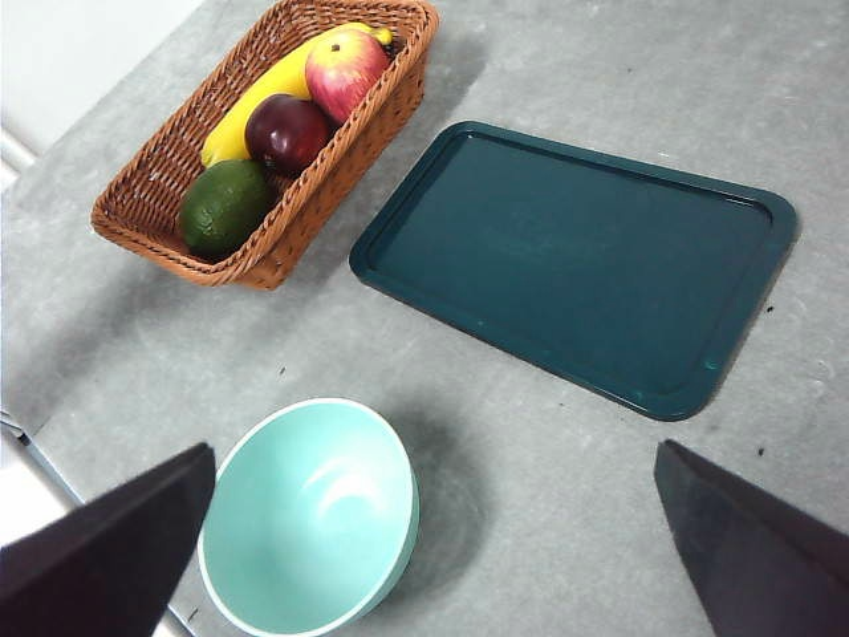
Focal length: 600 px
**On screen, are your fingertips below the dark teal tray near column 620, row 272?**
yes

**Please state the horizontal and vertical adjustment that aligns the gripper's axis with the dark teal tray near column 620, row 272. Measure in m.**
0.116 m right; 0.039 m down

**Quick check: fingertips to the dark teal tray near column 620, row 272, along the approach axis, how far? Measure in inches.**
approx. 10.1 in

